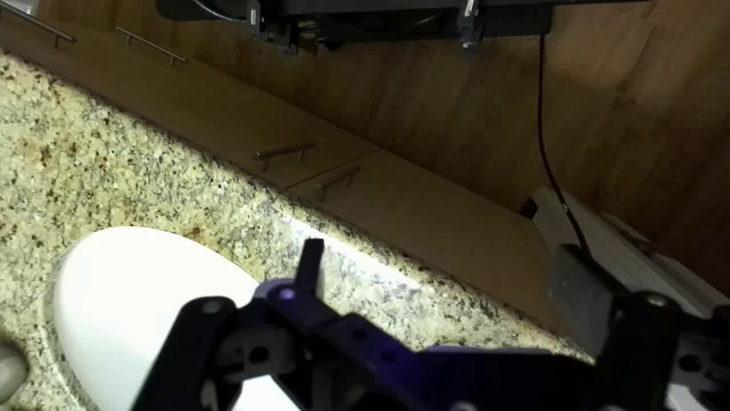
Input: Please tell me whether the spot at [86, 349] or the spot at [144, 169] is farther from the camera.
Output: the spot at [86, 349]
Input: Please tell me whether the spot at [662, 142] or the spot at [155, 182] is farther from the camera.
Output: the spot at [662, 142]
Input: Range to the spot at [31, 307]?
Output: 55.7 cm
Input: How far away does the spot at [82, 273] sit from the point where this was shot?
Output: 53.0 cm
Input: distance from the spot at [31, 307] to the spot at [144, 169]?
Output: 28.0 cm
Input: Is the spot at [65, 326] less than 30 cm out from the lens? True or false?
Output: false
